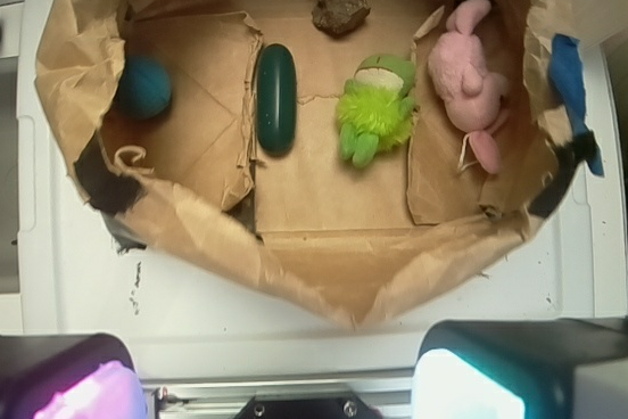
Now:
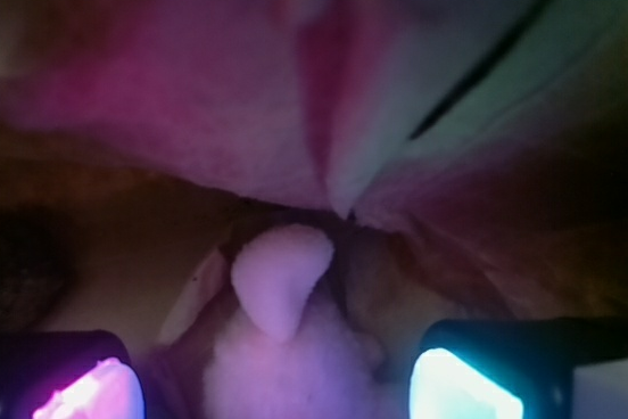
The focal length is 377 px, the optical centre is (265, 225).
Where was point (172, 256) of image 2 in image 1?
[407, 20]
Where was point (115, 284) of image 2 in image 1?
[382, 24]
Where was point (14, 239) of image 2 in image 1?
out of view
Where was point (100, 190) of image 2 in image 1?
out of view
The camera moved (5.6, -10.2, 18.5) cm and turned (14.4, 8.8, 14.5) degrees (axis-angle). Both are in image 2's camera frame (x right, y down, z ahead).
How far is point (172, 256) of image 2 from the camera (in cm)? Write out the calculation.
In image 1: (407, 20)
Lens distortion: too large to triangulate
Depth ≈ 11.6 cm
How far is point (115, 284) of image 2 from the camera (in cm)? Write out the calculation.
In image 1: (382, 24)
Lens distortion: small
Corrected for the turn = (382, 24) rotated by (-14.4, -8.8, -14.5) degrees = (277, 123)
Parallax in x = 277 - 115 = 162 px
Pixels from centre = 277 - 265 = 12 px
Depth = (focal length * move right - pixels from centre * move ahead) / parallax = (377 * 5.6 - 12 * 18.5) / 162 = (2111.2 - 222) / 162 = 1889.2 / 162 = 11.7 cm
